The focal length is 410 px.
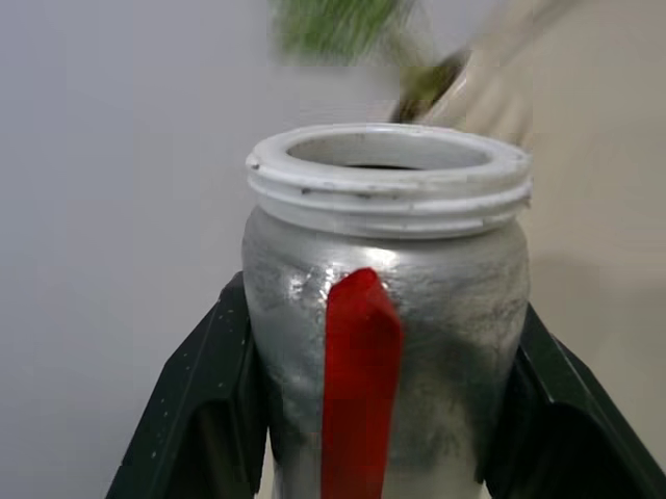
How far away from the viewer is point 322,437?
0.062 metres

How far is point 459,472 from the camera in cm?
6.5

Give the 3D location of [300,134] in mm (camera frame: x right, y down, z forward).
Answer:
(-6, -21, 75)

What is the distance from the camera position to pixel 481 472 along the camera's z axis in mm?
68

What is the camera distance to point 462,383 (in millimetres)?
59

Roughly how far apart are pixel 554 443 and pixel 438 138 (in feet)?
0.178

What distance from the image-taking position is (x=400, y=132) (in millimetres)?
79

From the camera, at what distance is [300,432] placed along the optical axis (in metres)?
0.064

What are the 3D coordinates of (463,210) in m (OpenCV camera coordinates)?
(0.018, -0.005, 0.056)

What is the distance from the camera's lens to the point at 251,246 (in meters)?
0.064

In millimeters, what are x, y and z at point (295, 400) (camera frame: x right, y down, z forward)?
(-6, 23, 63)

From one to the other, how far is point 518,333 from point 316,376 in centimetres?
3.2

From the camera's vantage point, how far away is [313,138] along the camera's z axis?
76 mm

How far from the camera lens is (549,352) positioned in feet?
0.214

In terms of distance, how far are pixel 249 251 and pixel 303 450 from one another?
3.3 centimetres

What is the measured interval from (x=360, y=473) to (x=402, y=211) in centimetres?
3.9

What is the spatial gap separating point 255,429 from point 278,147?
0.047 metres
